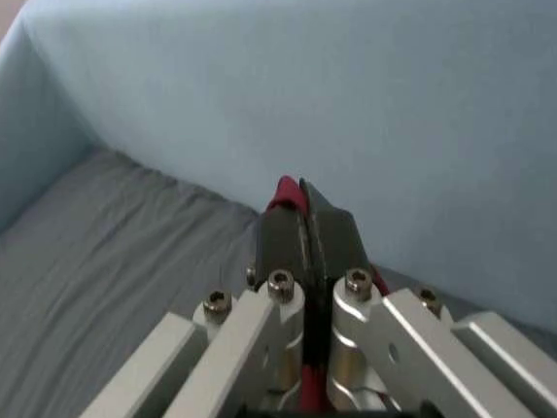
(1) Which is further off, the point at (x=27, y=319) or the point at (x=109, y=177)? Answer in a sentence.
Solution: Between the point at (x=27, y=319) and the point at (x=109, y=177), the object deeper in the scene is the point at (x=109, y=177).
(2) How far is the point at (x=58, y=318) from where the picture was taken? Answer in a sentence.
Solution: The distance between the camera and the point at (x=58, y=318) comes out to 58.4 centimeters.
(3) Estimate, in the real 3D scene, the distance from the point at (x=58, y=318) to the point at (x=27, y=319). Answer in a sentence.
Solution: The vector from the point at (x=58, y=318) to the point at (x=27, y=319) has a length of 7.6 centimeters.
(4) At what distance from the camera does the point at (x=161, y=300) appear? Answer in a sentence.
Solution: The distance from the camera to the point at (x=161, y=300) is 56.1 centimeters.
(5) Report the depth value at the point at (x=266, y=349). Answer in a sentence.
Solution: Looking through the camera, the point at (x=266, y=349) is about 7.9 centimeters away.
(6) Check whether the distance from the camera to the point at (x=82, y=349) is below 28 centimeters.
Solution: no
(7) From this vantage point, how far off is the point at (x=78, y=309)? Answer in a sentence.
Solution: The depth of the point at (x=78, y=309) is 58.6 centimeters.
